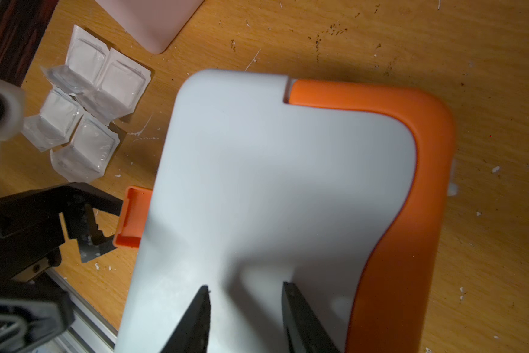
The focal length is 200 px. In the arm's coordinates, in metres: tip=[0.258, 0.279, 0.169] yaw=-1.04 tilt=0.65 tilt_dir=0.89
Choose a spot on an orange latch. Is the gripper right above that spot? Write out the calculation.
Orange latch: pixel (130, 217)
Spot straight below the gripper: (244, 294)
Offset right in the picture ≈ -0.099 m
Offset up in the picture ≈ 0.031 m
Picture right, in the arm's axes = (cos(yaw), sin(yaw)) = (cos(-1.04), sin(-1.04)) = (0.506, -0.862)
Picture up, in the arm's axes = (-sin(yaw), cos(yaw)) = (0.862, 0.506)
Move = offset right × picture right + offset up × picture up = -0.099 × (0.506, -0.862) + 0.031 × (0.862, 0.506) = (-0.023, 0.101) m
Target = tip + move = (0.258, 0.279) + (-0.023, 0.101) = (0.235, 0.380) m
Length of the move = √((-0.023)² + 0.101²) = 0.104 m
Lined up (within 0.02 m)? 0.104 ≥ 0.02, so no
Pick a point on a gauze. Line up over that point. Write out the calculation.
Gauze: pixel (90, 103)
Spot straight below the gripper: (244, 294)
Offset right in the picture ≈ -0.299 m
Offset up in the picture ≈ 0.196 m
Picture right, in the arm's axes = (cos(yaw), sin(yaw)) = (cos(-1.04), sin(-1.04)) = (0.506, -0.862)
Picture up, in the arm's axes = (-sin(yaw), cos(yaw)) = (0.862, 0.506)
Move = offset right × picture right + offset up × picture up = -0.299 × (0.506, -0.862) + 0.196 × (0.862, 0.506) = (0.018, 0.357) m
Target = tip + move = (0.258, 0.279) + (0.018, 0.357) = (0.276, 0.636) m
Length of the move = √(0.018² + 0.357²) = 0.357 m
Already lined up (within 0.02 m)? 0.357 ≥ 0.02, so no
